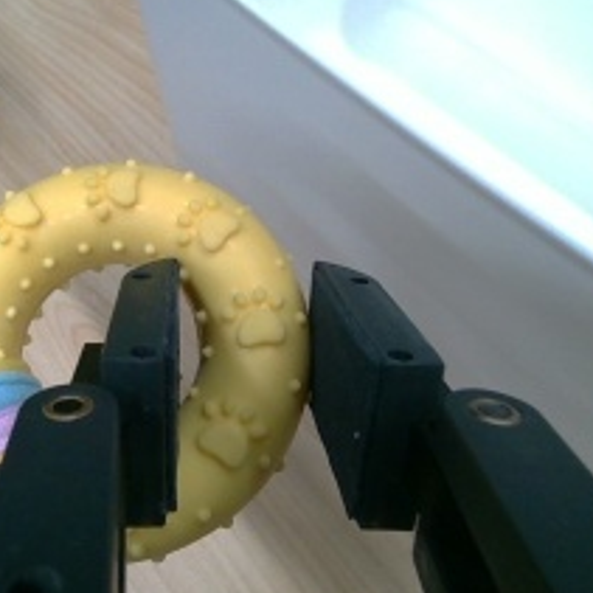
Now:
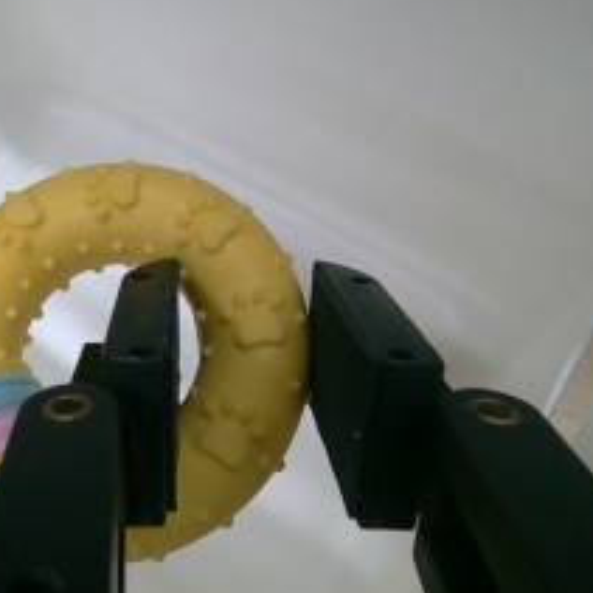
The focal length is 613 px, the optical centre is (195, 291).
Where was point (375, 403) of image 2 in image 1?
on the gripper
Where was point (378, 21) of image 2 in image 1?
out of view
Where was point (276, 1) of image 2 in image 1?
out of view
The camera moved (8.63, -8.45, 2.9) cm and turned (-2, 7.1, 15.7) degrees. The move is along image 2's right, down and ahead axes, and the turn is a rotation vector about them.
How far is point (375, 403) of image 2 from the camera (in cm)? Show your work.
Same point in image 1: it moves with the camera, so can't triangulate
Depth by eye ≈ 7.5 cm
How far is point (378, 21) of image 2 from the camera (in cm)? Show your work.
Same point in image 1: out of view, so can't triangulate
Depth by eye ≈ 17.5 cm
